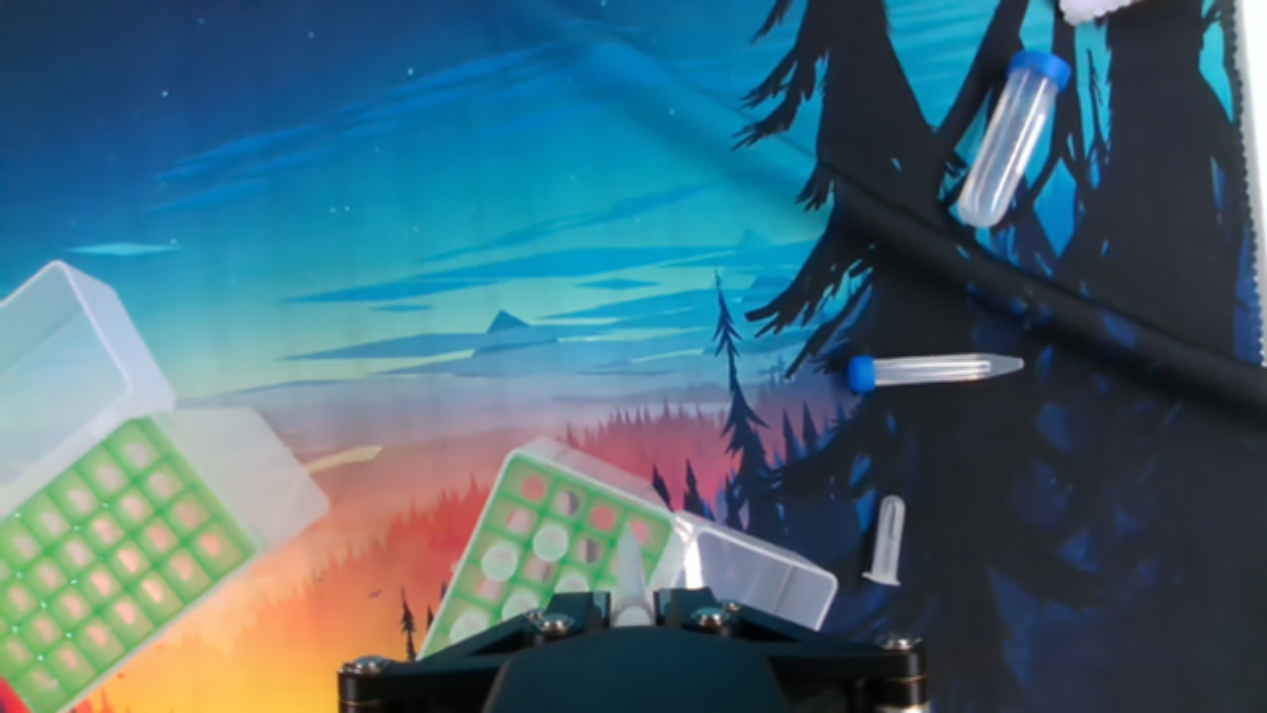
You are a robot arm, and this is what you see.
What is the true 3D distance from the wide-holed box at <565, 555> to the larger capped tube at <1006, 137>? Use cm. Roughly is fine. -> About 36 centimeters apart.
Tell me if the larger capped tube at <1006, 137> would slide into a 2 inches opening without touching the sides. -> yes
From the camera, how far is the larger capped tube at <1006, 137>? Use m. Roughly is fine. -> Somewhere near 0.54 meters.
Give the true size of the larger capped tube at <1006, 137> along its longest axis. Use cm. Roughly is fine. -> Roughly 11 centimeters.
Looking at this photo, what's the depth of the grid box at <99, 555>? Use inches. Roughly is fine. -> Depth: 16 inches.
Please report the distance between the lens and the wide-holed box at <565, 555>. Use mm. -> The camera is 413 millimeters from the wide-holed box at <565, 555>.
